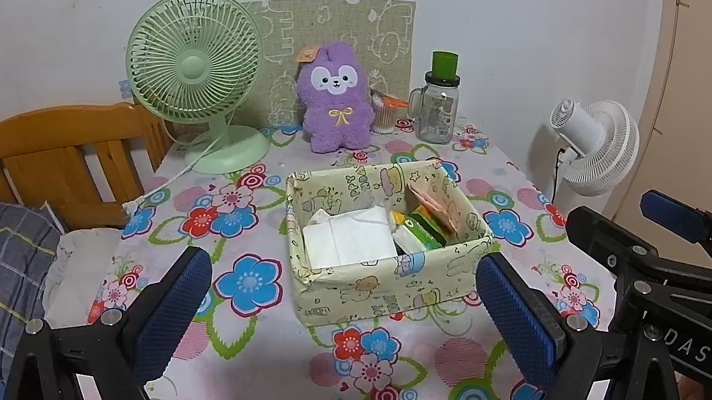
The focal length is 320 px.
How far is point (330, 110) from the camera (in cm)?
59.3
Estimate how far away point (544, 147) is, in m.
0.893
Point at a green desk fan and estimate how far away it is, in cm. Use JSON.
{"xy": [195, 50], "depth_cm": 40.0}
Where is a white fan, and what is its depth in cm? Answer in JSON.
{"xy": [601, 131], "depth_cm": 65.1}
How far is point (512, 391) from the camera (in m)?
0.217
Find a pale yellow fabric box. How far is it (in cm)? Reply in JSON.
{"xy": [331, 295], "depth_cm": 26.6}
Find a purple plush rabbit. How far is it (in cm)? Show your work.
Position in the image: (331, 82)
Edge pixels: (304, 103), (367, 92)
Apparent size = √((367 − 304)² + (103 − 92)²) = 64 px
Physical size ≈ 12.5 cm
Distance = focal length × physical size ÷ apparent size = 320 × 12.5 ÷ 64 = 62.5 cm
